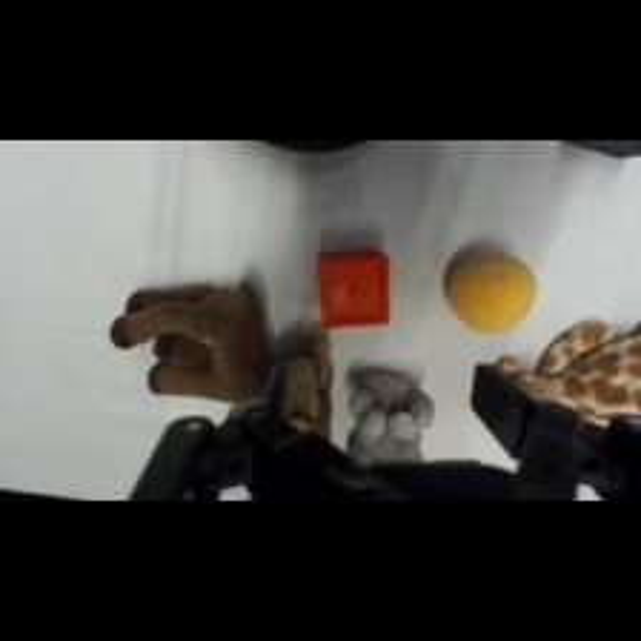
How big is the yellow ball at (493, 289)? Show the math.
Real size ≈ 6.2 cm
Opposite edges: (493, 256), (493, 330)
Size in pixels = 330 - 256 = 74 px
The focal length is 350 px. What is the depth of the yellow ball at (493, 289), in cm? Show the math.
Distance from the camera = focal length * real size / size in pixels = 350 * 6.2 / 74 = 29.3 cm
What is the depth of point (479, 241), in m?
0.320
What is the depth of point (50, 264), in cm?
32.7
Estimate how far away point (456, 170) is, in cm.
30.1
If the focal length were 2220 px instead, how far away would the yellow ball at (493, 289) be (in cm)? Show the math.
Distance from the camera = focal length * real size / size in pixels = 2220 * 6.2 / 74 = 186.0 cm
